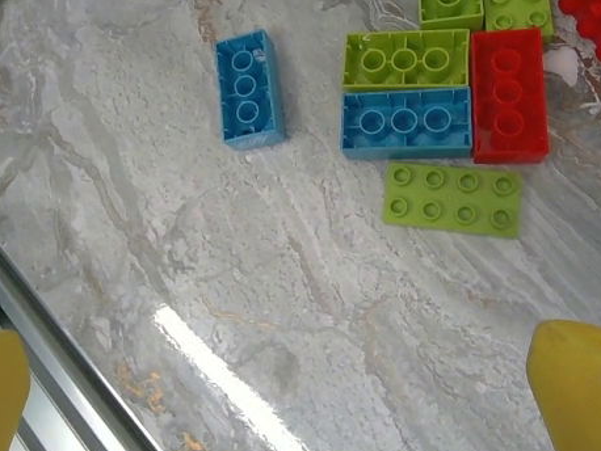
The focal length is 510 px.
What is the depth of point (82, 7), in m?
0.38
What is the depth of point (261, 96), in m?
0.29
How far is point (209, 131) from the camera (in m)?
0.32
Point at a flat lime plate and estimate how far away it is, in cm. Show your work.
Pixel: (453, 198)
Endpoints: (383, 193), (519, 205)
Size in pixels = √((519 − 383)² + (205 − 193)²) = 137 px
Real size ≈ 6.4 cm
Distance = focal length × real size ÷ size in pixels = 510 × 6.4 ÷ 137 = 23.8 cm
